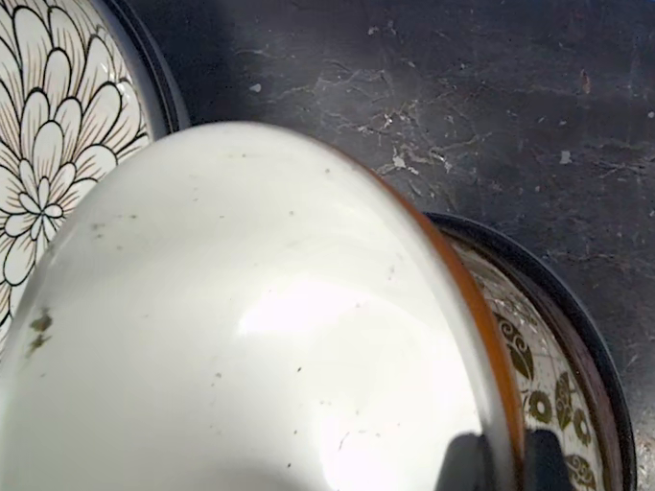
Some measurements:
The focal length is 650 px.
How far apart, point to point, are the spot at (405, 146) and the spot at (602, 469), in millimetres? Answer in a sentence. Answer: Measured in 3D, the distance from the spot at (405, 146) to the spot at (602, 469) is 131 mm.
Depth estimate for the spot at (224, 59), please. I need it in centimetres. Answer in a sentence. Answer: The distance from the camera to the spot at (224, 59) is 28.4 cm.
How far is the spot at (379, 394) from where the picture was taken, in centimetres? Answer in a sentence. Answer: From the lens, the spot at (379, 394) is about 16.0 cm away.
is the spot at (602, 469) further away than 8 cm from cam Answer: yes
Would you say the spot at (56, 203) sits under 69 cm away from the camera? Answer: yes
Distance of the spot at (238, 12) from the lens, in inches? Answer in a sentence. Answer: In camera coordinates, the spot at (238, 12) has a depth of 10.9 in.
